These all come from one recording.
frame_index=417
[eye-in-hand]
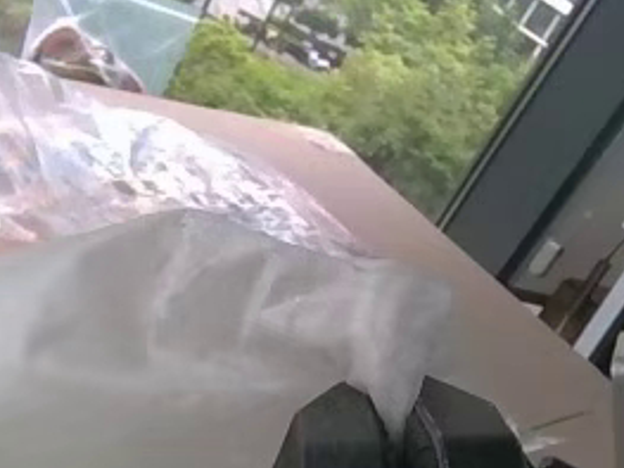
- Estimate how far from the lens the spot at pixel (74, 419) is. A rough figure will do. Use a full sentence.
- The image puts the spot at pixel (74, 419) at a depth of 10 centimeters.
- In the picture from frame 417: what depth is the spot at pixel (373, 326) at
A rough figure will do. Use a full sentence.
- The spot at pixel (373, 326) sits 10 centimeters from the camera.
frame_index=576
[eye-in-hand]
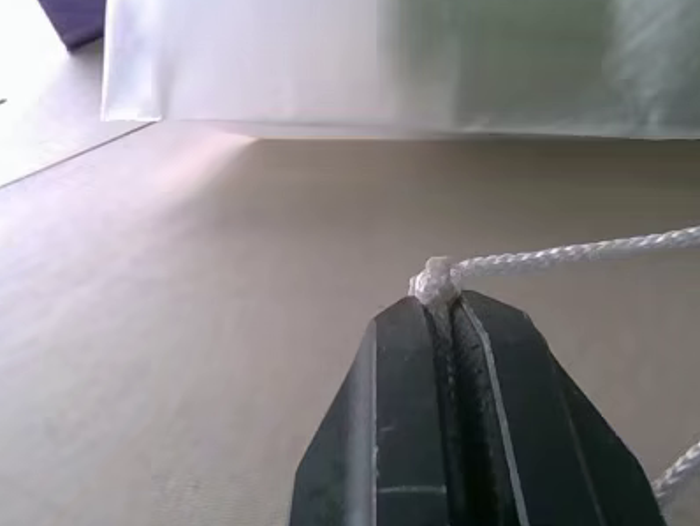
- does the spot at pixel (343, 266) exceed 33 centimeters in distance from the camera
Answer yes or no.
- no
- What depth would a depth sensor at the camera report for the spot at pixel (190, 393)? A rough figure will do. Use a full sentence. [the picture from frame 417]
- From where the picture was taken, the spot at pixel (190, 393) is about 11 centimeters away.
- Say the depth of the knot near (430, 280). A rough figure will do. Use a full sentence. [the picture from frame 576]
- In camera coordinates, the knot near (430, 280) has a depth of 10 centimeters.
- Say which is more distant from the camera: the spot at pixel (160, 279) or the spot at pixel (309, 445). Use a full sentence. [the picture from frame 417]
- As for the spot at pixel (160, 279) and the spot at pixel (309, 445), the farther away is the spot at pixel (160, 279).
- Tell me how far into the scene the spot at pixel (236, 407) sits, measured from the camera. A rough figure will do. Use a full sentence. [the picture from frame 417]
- The camera sees the spot at pixel (236, 407) at a depth of 11 centimeters.
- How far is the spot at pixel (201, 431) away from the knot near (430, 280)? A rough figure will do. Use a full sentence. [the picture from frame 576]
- The Euclidean distance from the spot at pixel (201, 431) to the knot near (430, 280) measures 6 centimeters.
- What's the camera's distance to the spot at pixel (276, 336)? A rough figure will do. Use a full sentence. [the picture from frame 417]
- The spot at pixel (276, 336) lies at roughly 11 centimeters from the camera.
